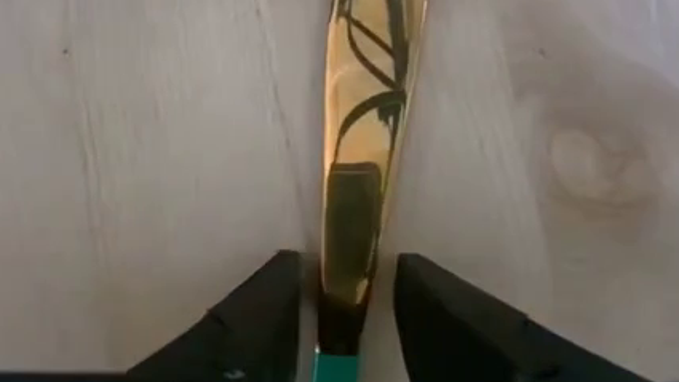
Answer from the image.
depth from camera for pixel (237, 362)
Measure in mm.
roughly 62 millimeters
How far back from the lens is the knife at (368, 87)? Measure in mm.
roughly 95 millimeters
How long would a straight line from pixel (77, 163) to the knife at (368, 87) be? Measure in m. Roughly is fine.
roughly 0.06 meters
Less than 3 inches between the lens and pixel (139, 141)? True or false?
false
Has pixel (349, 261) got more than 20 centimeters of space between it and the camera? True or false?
false
